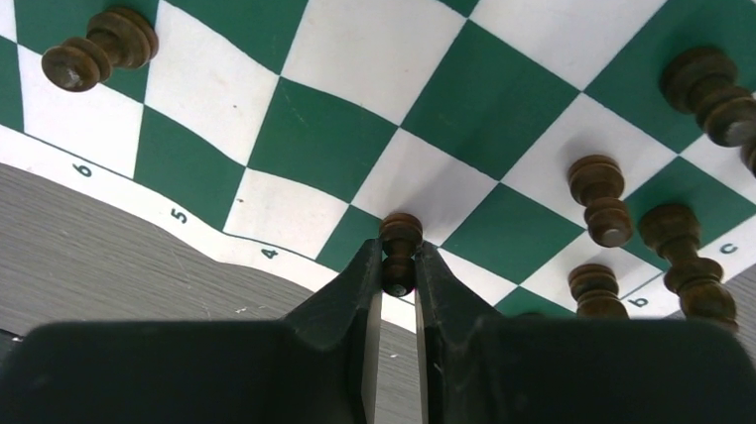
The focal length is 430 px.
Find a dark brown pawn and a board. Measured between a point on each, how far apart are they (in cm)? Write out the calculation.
Dark brown pawn: at (120, 45), depth ≈ 11.0 cm
Board: at (368, 84), depth ≈ 12.1 cm
Difference across the image ≈ 6.4 cm
Depth difference = 12.1 − 11.0 = 1.1 cm
Total distance = √(difference across the image² + depth difference²) = √(6.4² + 1.1²) = 6.5 cm
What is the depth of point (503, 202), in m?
0.14
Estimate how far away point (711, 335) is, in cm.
3.3
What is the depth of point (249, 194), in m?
0.15
